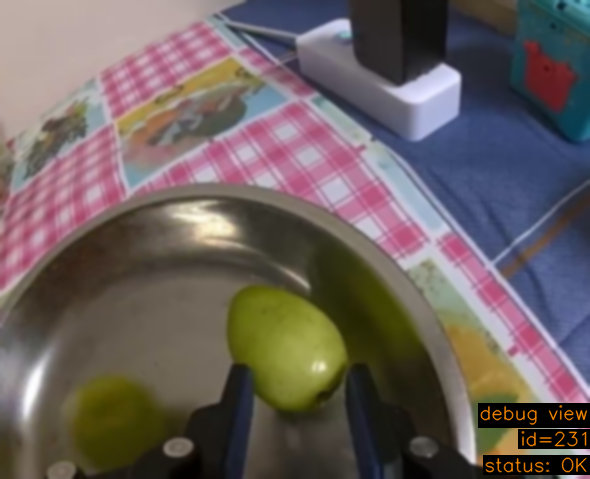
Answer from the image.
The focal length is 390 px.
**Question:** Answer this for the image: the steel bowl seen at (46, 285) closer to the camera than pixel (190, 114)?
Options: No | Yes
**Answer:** Yes

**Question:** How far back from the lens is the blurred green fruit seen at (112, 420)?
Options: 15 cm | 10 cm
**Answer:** 15 cm

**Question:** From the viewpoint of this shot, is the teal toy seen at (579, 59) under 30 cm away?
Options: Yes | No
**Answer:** Yes

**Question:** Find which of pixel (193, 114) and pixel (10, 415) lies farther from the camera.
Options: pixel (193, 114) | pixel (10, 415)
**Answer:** pixel (193, 114)

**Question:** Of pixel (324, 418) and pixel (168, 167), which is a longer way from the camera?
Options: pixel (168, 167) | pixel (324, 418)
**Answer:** pixel (168, 167)

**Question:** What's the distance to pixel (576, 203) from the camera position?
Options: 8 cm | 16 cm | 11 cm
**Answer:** 16 cm

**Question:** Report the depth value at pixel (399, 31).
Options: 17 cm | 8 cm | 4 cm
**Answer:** 17 cm

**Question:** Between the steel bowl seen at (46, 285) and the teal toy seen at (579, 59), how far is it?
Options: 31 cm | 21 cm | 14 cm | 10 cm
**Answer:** 31 cm

